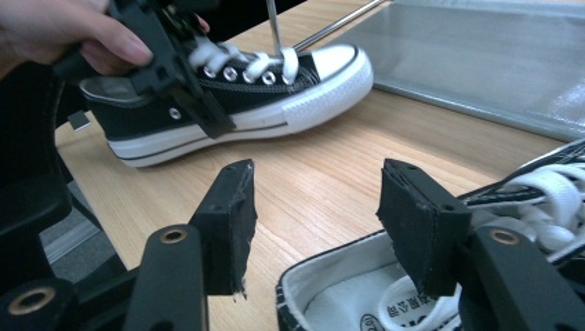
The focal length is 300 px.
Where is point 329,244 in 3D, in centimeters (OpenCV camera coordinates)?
(2.5, 5.3, 20.1)

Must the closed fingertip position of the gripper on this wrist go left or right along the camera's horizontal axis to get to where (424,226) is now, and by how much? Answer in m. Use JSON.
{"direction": "right", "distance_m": 0.024}

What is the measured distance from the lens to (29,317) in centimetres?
4.8

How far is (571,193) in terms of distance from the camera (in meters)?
0.101

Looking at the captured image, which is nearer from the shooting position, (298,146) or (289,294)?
(289,294)

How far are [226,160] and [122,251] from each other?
113 mm

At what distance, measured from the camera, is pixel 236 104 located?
25.3 cm

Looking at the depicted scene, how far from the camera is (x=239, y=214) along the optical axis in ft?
0.259

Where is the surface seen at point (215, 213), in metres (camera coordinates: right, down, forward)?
(-0.018, 0.011, 0.072)

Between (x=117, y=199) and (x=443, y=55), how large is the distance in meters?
0.375

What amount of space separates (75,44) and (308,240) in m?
0.233

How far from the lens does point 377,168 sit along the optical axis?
0.793 feet

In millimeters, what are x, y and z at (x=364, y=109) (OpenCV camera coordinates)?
(73, -56, 301)

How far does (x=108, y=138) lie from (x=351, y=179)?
8.55 inches

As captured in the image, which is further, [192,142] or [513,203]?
[192,142]

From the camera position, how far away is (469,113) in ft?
0.874

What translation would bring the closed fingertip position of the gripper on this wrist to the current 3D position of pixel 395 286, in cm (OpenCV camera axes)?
(3.6, 4.5, 1.6)

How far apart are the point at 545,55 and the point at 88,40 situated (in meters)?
0.421

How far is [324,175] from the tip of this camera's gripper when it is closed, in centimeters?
13.5

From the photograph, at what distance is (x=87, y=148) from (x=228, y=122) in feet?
0.687

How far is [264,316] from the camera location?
17.5 cm

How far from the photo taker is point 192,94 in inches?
8.80

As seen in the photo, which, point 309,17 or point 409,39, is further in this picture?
point 309,17

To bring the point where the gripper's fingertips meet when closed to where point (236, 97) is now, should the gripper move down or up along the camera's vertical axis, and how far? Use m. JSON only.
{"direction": "up", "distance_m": 0.063}

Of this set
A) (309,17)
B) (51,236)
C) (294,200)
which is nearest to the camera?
(294,200)

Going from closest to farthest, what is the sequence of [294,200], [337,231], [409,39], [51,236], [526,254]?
1. [526,254]
2. [337,231]
3. [294,200]
4. [409,39]
5. [51,236]

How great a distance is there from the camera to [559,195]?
10.2 centimetres
